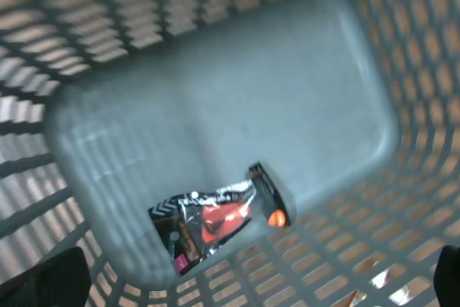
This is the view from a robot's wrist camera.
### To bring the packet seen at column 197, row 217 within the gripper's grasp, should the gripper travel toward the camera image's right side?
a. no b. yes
a

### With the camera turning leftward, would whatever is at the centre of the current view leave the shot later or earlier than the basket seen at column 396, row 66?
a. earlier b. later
b

